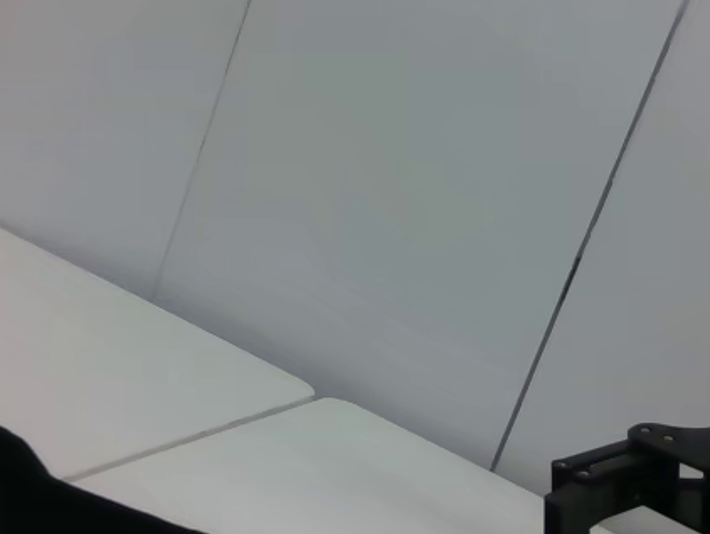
Input: Tell me the distance from the camera to pixel [128, 519].
[1] 0.544 m
[2] 0.285 m
Output: [1] 0.544 m
Input: quick check: pixel [32, 238] or pixel [658, 34] closer to cam?
[1] pixel [658, 34]
[2] pixel [32, 238]
Output: [1] pixel [658, 34]
Input: Please tell me the depth of pixel [662, 164] as seen from the camera.
[1] 0.868 m
[2] 0.295 m
[3] 0.172 m
[4] 0.506 m
Output: [1] 0.868 m
Input: Measure pixel [445, 48] to pixel [658, 34], straight line.
[1] 0.085 m
[2] 0.179 m
Output: [2] 0.179 m
Input: What's the camera's distance to pixel [404, 381]?
[1] 0.951 m
[2] 1.496 m
Output: [1] 0.951 m
